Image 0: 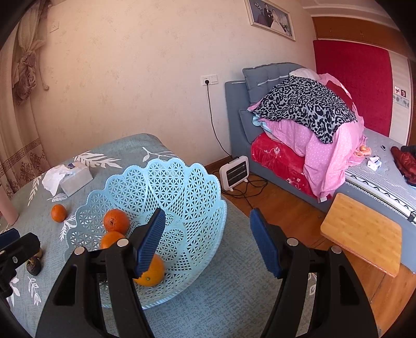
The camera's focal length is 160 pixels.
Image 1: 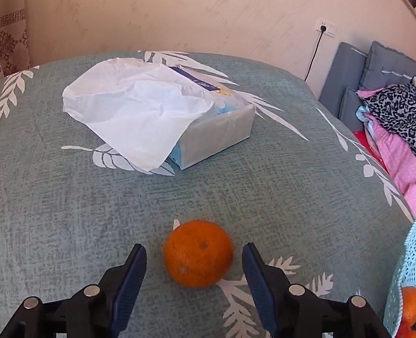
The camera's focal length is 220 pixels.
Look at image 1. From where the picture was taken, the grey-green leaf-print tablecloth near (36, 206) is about 13 centimetres away.
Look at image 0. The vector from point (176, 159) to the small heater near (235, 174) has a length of 117 centimetres.
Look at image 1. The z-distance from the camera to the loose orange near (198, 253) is 11 centimetres.
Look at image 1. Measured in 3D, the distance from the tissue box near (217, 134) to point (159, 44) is 90 centimetres.
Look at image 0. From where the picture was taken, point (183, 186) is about 23 centimetres away.
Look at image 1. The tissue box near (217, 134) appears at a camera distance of 18 centimetres.
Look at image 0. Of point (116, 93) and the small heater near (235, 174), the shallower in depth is point (116, 93).
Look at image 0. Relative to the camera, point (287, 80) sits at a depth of 126 centimetres.
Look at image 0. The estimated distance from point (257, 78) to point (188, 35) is 74 centimetres.
